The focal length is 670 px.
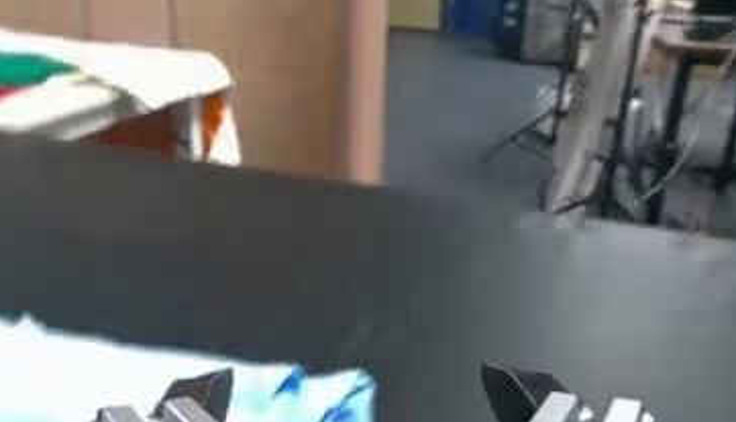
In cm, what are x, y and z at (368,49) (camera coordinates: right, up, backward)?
(-0.3, 38.1, -159.8)

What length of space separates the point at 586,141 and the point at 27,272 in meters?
2.255

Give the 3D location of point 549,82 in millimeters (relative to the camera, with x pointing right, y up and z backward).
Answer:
(1351, 961, -5128)

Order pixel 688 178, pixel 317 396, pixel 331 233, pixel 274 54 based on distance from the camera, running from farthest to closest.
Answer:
1. pixel 688 178
2. pixel 274 54
3. pixel 331 233
4. pixel 317 396

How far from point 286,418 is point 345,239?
0.230 metres

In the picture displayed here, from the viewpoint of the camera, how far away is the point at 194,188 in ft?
1.971

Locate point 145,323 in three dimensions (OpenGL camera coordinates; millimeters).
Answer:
(-135, -68, -396)

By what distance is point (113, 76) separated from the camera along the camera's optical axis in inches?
40.51

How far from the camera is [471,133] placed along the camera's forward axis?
12.821ft

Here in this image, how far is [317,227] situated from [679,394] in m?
0.283

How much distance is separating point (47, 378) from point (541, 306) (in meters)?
0.295

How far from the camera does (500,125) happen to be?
406.0cm

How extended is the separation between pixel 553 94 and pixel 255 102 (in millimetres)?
2362

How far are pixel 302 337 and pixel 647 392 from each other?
0.190m

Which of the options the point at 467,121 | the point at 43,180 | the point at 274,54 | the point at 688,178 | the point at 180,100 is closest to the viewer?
the point at 43,180

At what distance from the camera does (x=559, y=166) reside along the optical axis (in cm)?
279.9

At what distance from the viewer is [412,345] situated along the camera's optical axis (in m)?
0.390

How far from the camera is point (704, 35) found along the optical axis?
2148 millimetres

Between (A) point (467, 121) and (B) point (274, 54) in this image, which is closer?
(B) point (274, 54)

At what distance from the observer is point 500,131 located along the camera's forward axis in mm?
3922

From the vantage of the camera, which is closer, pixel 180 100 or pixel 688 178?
pixel 180 100

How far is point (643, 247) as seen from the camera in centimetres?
52.7

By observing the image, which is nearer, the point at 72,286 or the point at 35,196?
the point at 72,286
